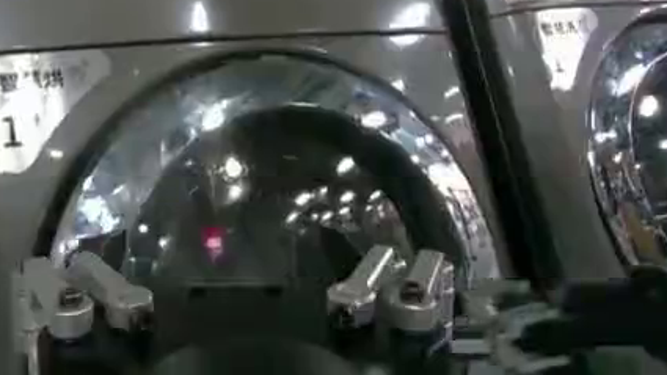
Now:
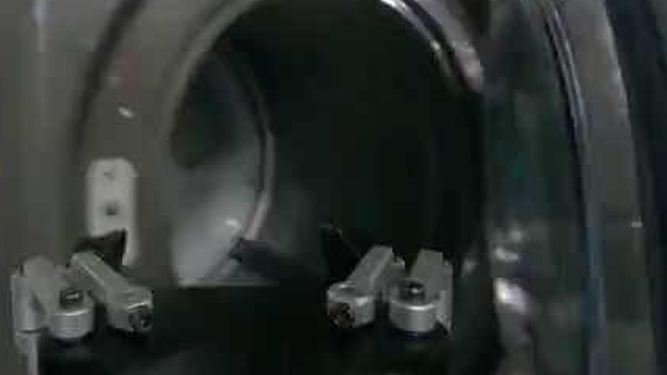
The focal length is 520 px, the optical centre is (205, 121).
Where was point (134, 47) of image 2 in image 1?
[75, 212]
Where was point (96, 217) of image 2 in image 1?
hidden
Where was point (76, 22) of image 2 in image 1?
[25, 201]
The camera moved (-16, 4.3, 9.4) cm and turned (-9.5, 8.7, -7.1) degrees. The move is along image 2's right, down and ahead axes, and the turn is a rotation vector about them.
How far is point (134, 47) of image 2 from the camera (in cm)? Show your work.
In image 1: (75, 212)
Lens distortion: small
Corrected for the turn = (75, 212) rotated by (9.5, -8.7, 7.1) degrees = (-16, 105)
Shift in x = -16 - 134 = -150 px
Pixels from centre = -16 - 205 = -221 px
Depth = (focal length * move right - pixels from centre * move ahead) / shift = (520 * (-16) - (-221) * 9.4) / (-150) = (-8320 - (-2077.4)) / (-150) = -6242.6 / (-150) = 41.6 cm
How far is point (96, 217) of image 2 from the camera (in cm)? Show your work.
In image 1: hidden, so can't triangulate
Depth ≈ 40.1 cm
